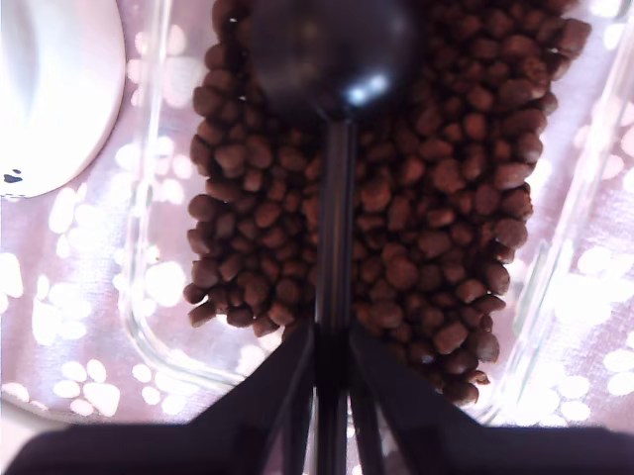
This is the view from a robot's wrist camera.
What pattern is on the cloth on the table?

The cloth has a pattern of white paw prints.

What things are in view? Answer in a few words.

Black spoon, brown pellets, clear container, white rounded object, patterned cloth, gripper fingers

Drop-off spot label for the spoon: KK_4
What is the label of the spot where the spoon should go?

The spoon should go to the spot labelled KK_4.

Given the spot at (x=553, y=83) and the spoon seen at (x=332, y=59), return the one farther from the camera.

spot at (x=553, y=83)

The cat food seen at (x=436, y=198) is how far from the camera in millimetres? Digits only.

136

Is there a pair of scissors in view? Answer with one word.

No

